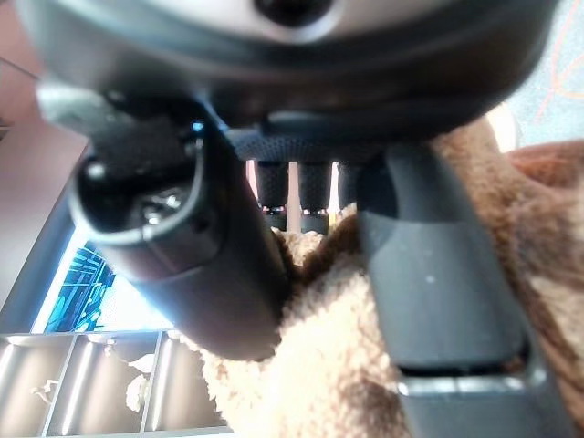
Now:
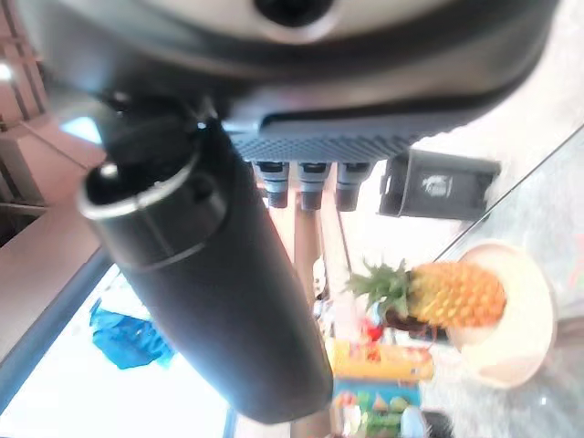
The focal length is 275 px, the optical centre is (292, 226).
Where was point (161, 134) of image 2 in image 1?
on the gripper
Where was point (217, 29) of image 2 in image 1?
on the gripper
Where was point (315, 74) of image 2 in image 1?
on the gripper
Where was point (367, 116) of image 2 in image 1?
on the gripper
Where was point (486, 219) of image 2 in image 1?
hidden
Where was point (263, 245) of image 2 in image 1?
on the gripper
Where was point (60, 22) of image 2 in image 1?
on the gripper
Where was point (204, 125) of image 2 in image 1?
on the gripper
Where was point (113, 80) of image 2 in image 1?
on the gripper
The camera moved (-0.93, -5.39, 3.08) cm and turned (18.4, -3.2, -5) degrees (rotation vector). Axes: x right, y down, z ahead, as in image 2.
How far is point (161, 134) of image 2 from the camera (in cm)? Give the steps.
Match in image 1: it moves with the camera, so can't triangulate
Estimated depth ≈ 4.8 cm
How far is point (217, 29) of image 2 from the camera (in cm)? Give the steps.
Match in image 1: it moves with the camera, so can't triangulate
Estimated depth ≈ 4.0 cm
